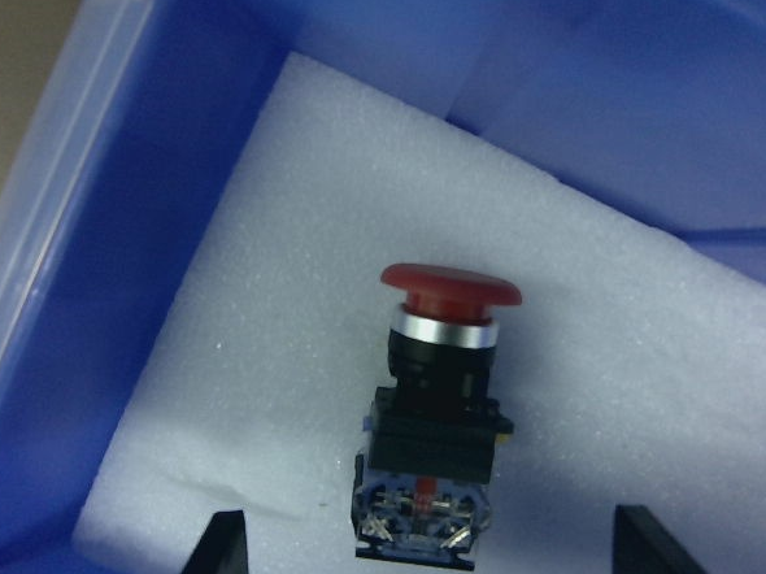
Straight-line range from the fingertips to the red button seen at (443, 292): 62 mm.
